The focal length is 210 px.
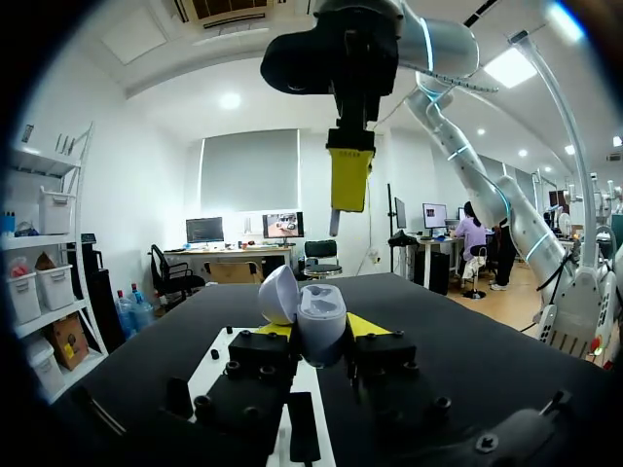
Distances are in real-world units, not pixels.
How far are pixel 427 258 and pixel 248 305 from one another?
7.457 ft

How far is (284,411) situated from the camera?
144 millimetres

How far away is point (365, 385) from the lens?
6.0 centimetres

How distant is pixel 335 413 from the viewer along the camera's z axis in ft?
0.48

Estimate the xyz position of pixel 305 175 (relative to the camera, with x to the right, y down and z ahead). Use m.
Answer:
(-0.228, -0.889, 2.850)

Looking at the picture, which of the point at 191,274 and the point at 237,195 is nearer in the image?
the point at 191,274

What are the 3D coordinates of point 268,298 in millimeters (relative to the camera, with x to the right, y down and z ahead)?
(-26, 30, 95)

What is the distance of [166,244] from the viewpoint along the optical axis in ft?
7.25

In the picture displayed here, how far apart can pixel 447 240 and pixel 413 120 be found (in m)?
1.84

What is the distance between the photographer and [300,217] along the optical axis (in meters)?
2.65

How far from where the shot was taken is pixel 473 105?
166.9 centimetres

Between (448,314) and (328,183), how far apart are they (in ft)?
8.95

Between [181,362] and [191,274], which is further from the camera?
[191,274]

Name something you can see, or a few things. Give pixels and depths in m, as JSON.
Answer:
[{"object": "case", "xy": [313, 319], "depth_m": 0.092}]

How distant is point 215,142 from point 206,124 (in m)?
0.47

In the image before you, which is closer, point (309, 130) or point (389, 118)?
point (389, 118)

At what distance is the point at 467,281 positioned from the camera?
8.127 ft

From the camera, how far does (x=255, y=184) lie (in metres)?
2.78
